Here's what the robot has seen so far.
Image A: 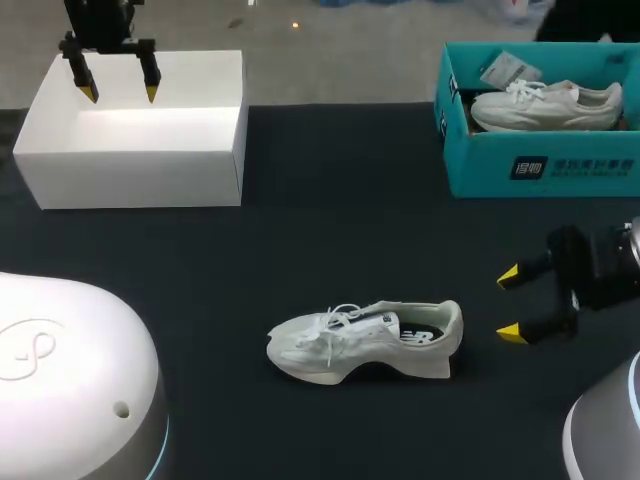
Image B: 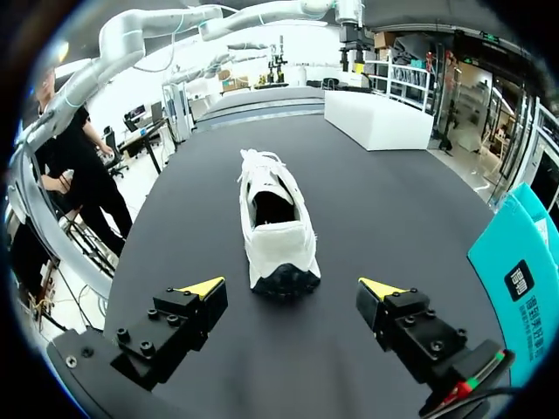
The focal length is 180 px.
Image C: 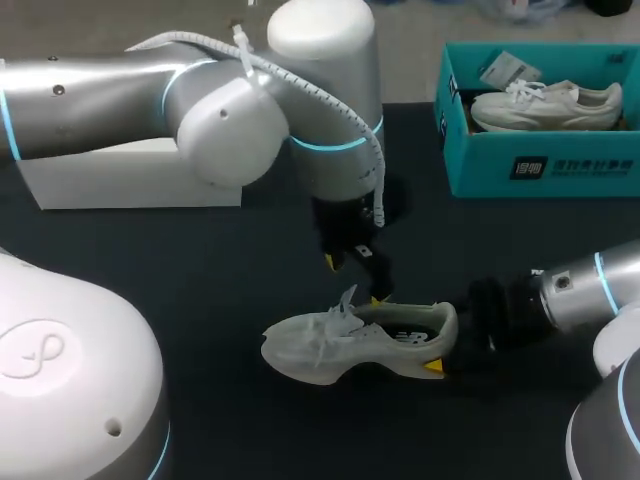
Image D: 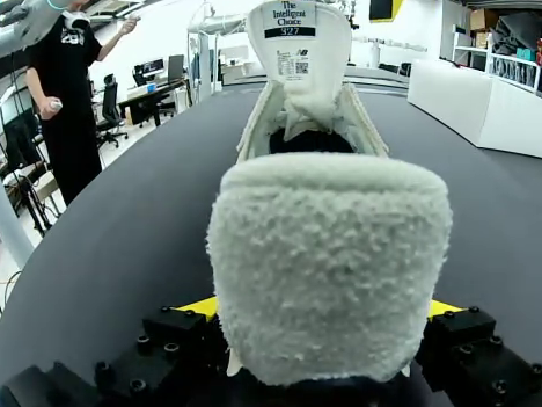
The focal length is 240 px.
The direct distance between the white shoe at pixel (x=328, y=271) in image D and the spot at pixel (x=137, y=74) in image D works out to 4.73 m.
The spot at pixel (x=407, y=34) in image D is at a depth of 3.04 m.
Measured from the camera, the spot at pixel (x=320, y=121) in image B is 0.74 m away.
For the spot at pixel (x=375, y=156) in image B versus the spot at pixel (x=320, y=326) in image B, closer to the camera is the spot at pixel (x=320, y=326) in image B.
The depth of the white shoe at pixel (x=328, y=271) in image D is 0.05 m.
